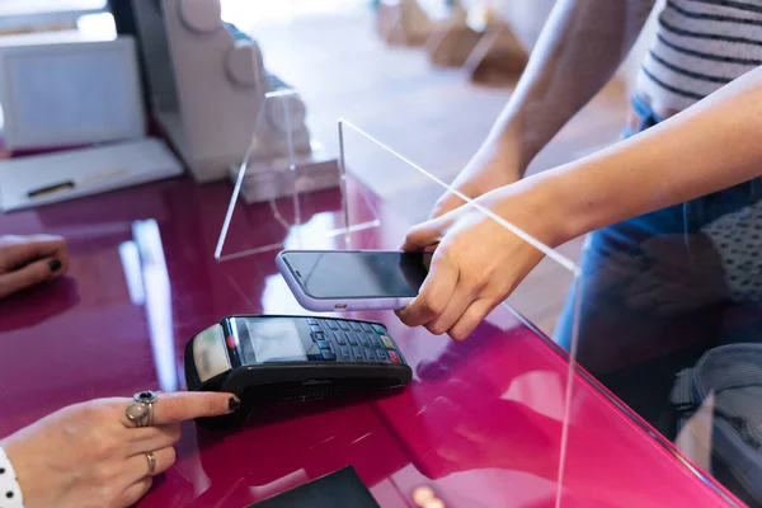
[INFO] the pen on counter width across: 1 cm
[INFO] the payment terminal distance from lens: 81 cm
[INFO] nearest pick (the pen on counter, the phone held in hand): the phone held in hand
